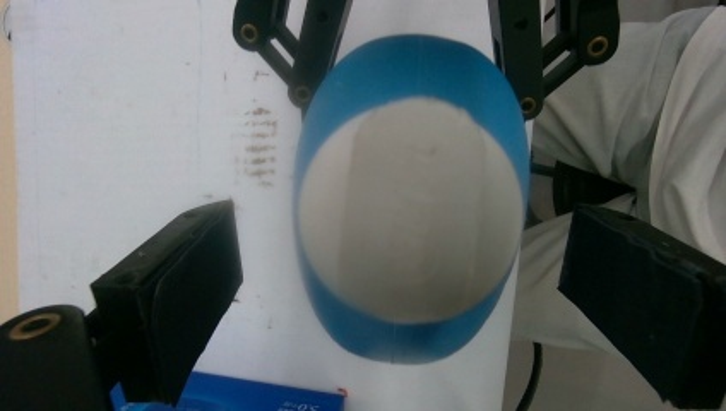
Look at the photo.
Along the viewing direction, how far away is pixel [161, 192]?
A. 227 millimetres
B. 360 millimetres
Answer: B
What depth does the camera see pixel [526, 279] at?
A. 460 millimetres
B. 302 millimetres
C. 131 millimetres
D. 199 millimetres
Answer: A
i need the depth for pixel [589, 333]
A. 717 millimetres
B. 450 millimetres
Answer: B
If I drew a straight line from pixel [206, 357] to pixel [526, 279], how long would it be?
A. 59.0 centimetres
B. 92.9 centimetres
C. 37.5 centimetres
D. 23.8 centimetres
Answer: C
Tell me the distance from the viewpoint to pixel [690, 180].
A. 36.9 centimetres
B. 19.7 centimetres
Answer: A
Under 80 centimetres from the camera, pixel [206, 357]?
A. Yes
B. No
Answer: A
